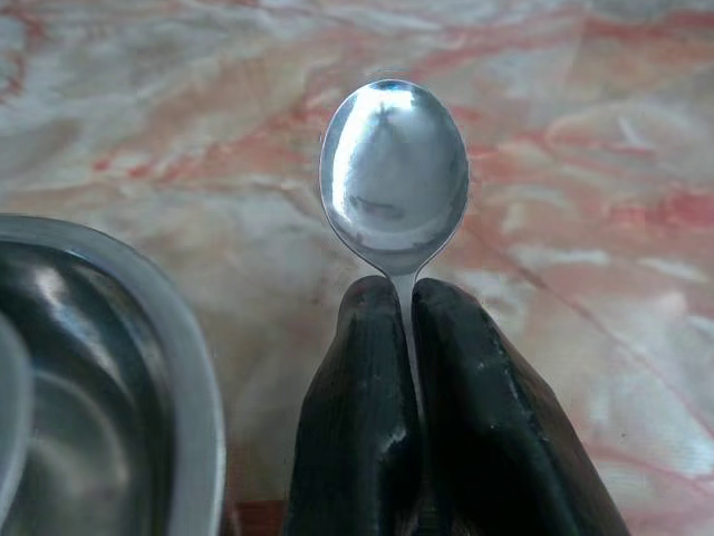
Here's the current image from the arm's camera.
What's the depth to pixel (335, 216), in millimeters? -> 125 mm.
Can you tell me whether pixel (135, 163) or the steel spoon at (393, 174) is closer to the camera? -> The steel spoon at (393, 174).
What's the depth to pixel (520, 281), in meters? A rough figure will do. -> 0.16 m.
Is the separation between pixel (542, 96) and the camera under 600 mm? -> Yes.
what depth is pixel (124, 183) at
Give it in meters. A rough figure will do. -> 0.22 m.
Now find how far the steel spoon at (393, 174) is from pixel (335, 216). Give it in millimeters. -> 20 mm.
